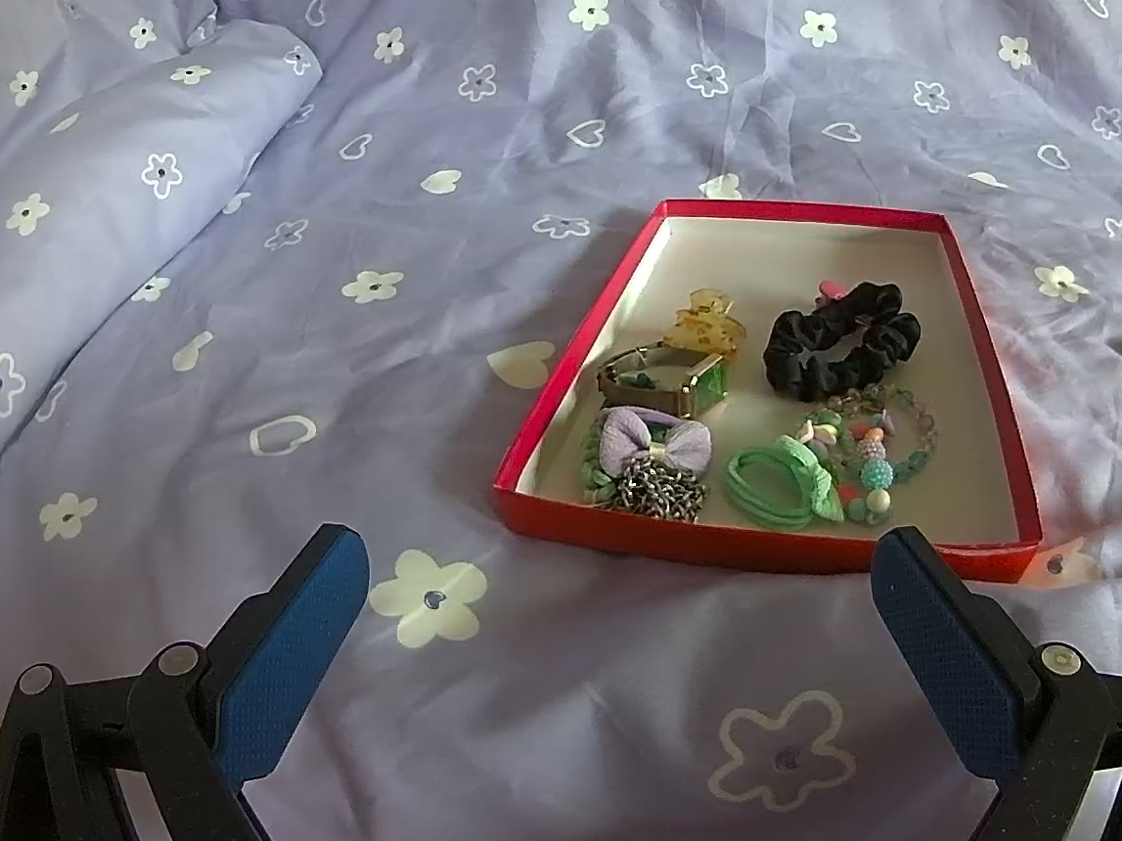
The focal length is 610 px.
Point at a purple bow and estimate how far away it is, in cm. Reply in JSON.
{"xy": [623, 432], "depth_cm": 25.1}
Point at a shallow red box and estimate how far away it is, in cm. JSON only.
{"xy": [758, 251], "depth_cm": 40.7}
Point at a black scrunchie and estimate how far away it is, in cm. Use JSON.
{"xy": [889, 339], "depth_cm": 28.1}
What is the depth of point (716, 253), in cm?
41.2
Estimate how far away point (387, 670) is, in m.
0.175
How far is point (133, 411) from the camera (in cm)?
29.3
